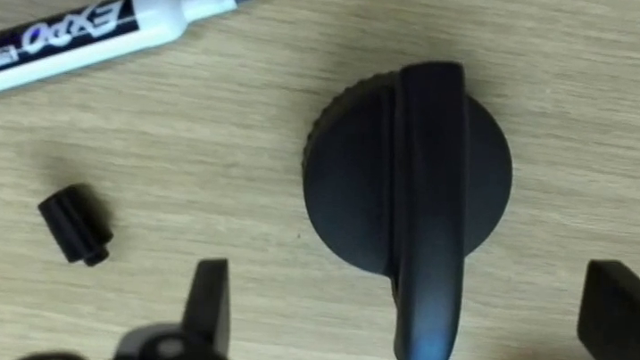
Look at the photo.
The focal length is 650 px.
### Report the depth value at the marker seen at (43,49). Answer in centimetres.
roughly 19.5 centimetres

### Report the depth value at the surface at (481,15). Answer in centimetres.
roughly 21.7 centimetres

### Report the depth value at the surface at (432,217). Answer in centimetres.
roughly 17.8 centimetres

